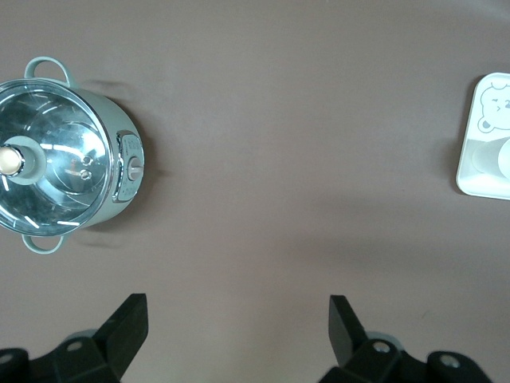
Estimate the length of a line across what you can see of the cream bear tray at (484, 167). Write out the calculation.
True size: about 21.3 cm
Edges: (483, 78), (483, 196)
Size in pixels = 196 - 78 = 118 px
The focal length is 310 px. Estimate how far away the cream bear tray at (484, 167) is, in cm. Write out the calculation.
Depth = focal length * true size / size in pixels = 310 * 21.3 / 118 = 56.0 cm
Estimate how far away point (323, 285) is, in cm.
61.8
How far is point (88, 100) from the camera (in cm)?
47.3
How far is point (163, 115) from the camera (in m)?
0.587
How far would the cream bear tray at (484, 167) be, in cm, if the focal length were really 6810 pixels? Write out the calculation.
Depth = focal length * true size / size in pixels = 6810 * 21.3 / 118 = 1229.3 cm
